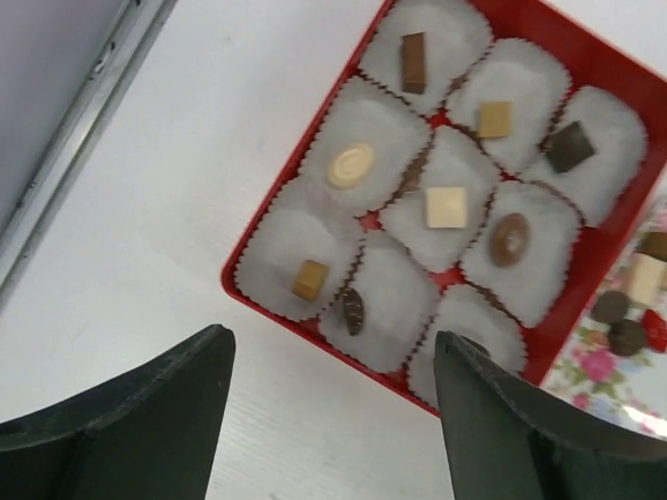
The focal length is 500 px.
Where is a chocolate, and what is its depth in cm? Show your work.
Pixel: (511, 230)
Endpoints: (510, 214), (510, 265)
Span in pixels = 265 − 214 = 51 px
Actual span ≈ 3.4 cm
Depth = focal length × actual span ÷ span in pixels = 500 × 3.4 ÷ 51 = 33.3 cm
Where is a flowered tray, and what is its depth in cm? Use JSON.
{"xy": [637, 392], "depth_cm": 36.0}
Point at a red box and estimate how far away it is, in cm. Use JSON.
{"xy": [600, 72], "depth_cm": 32.8}
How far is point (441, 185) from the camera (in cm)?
33.8
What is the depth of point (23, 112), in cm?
33.5
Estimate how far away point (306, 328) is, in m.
0.338
